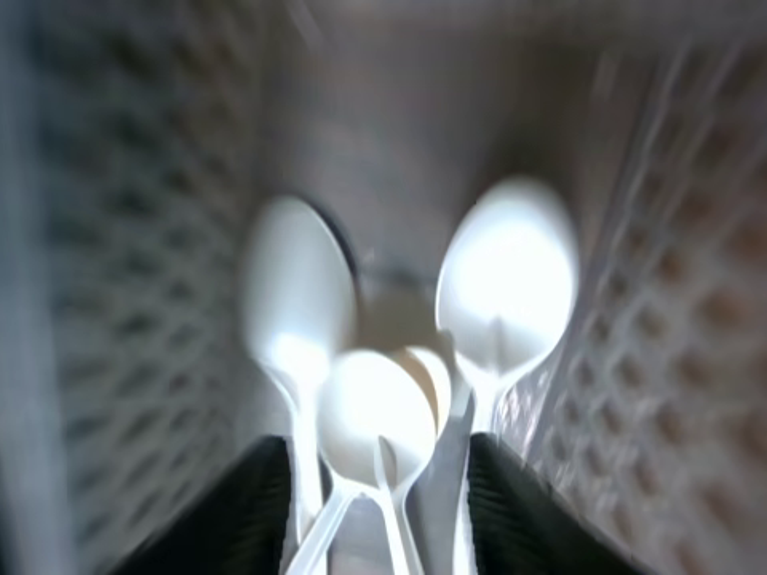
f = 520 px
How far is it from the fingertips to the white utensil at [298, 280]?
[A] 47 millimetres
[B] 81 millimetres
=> [B] 81 millimetres
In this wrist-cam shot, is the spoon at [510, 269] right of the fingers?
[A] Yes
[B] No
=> [A] Yes
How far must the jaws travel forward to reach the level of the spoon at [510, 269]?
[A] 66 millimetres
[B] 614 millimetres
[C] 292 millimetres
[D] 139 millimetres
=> [A] 66 millimetres
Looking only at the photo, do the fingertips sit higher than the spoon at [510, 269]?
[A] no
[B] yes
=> [A] no
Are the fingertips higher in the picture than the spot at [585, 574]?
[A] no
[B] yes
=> [B] yes
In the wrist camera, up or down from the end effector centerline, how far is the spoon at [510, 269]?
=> 13 millimetres up
